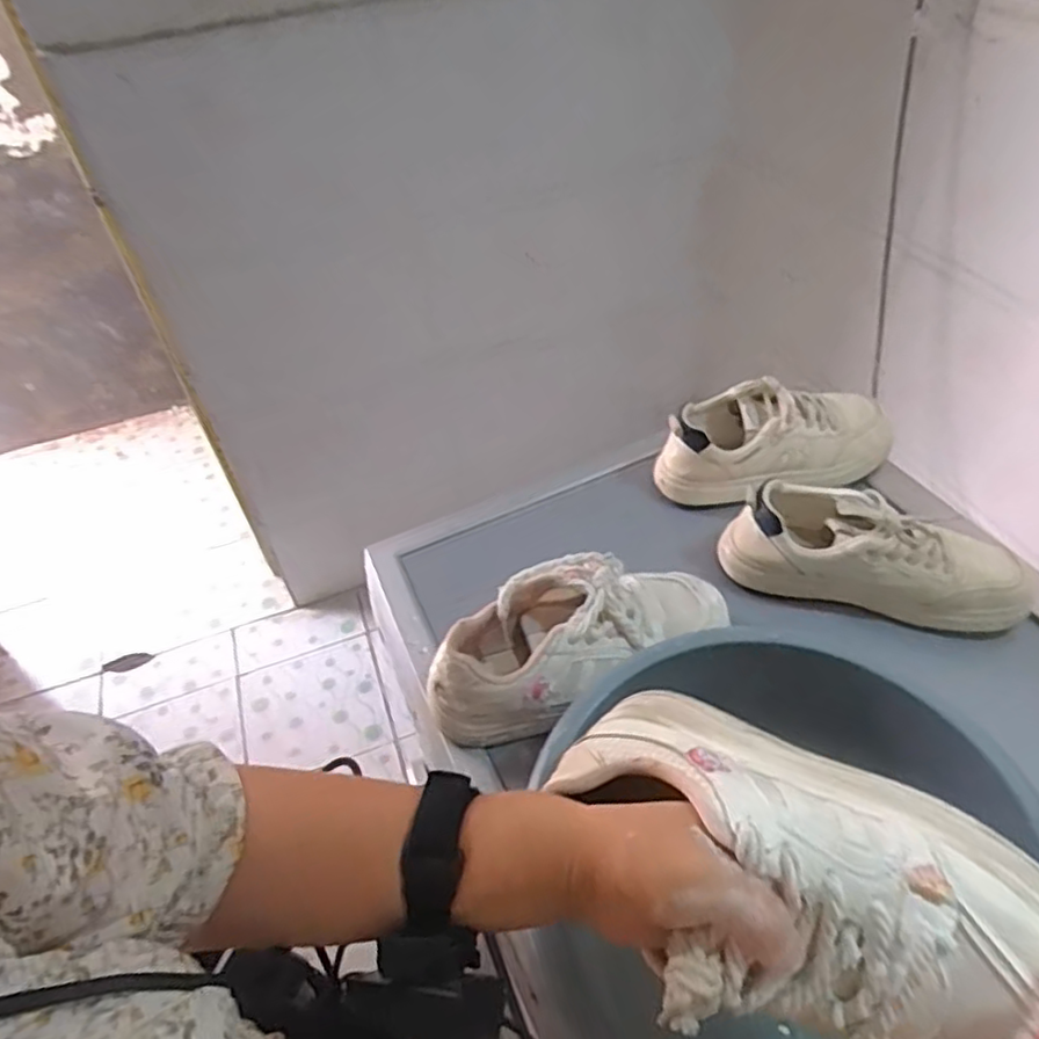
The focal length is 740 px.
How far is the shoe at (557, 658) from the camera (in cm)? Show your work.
Opposite edges: (442, 734), (705, 580)
Real size across the view ≈ 24.4 cm
Apparent size = √((705 − 442)² + (734 − 580)²) = 305 px
Distance = focal length × real size / apparent size = 740 × 24.4 / 305 = 59.2 cm
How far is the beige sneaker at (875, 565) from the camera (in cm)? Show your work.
Opposite edges: (721, 532), (1034, 598)
Real size across the view ≈ 27.8 cm
Apparent size = √((1034 − 721)² + (598 − 532)²) = 320 px
Distance = focal length × real size / apparent size = 740 × 27.8 / 320 = 64.3 cm
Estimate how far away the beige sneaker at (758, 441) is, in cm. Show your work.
Opposite edges: (653, 466), (891, 428)
Real size across the view ≈ 24.5 cm
Apparent size = √((891 − 653)² + (466 − 428)²) = 241 px
Distance = focal length × real size / apparent size = 740 × 24.5 / 241 = 75.2 cm
